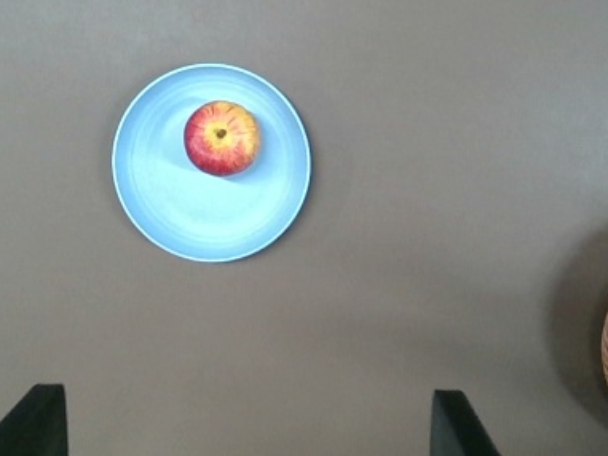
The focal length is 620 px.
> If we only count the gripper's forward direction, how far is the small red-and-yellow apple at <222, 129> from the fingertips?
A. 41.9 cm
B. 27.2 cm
A. 41.9 cm
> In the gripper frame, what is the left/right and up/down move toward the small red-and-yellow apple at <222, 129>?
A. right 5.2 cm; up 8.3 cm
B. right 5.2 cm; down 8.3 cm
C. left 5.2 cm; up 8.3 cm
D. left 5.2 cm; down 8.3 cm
C. left 5.2 cm; up 8.3 cm
